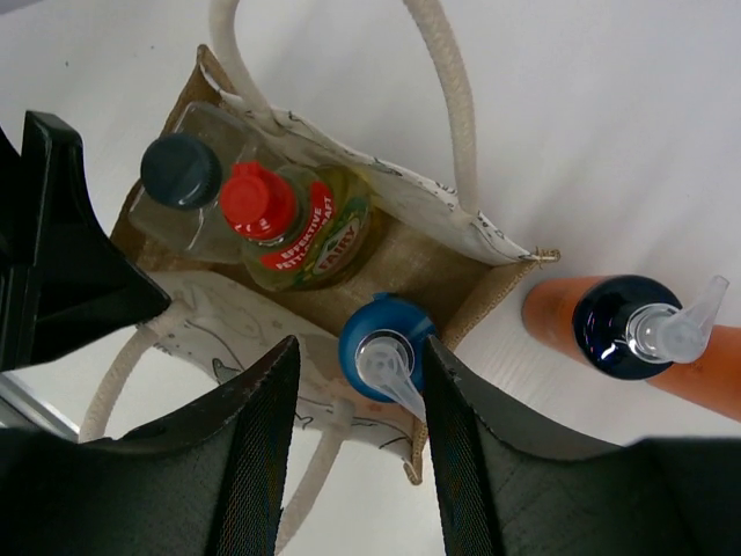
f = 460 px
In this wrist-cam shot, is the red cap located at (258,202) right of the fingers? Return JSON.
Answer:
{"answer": false}
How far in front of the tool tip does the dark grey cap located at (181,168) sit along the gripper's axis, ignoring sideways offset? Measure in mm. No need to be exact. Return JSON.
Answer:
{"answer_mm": 92}
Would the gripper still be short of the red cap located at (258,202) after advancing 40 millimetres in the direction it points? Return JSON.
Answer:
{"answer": true}
